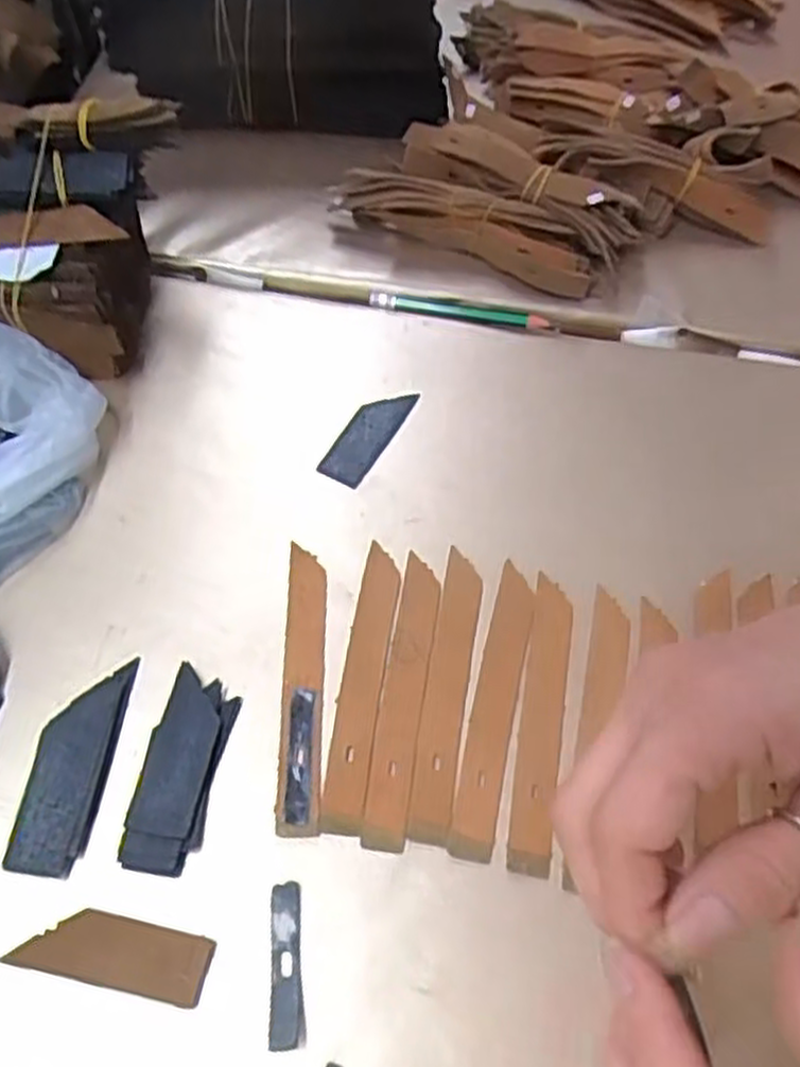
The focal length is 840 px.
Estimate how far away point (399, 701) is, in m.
0.34
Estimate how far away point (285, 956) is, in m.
0.29
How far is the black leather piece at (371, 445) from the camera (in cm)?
41.8
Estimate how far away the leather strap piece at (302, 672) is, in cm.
34.7
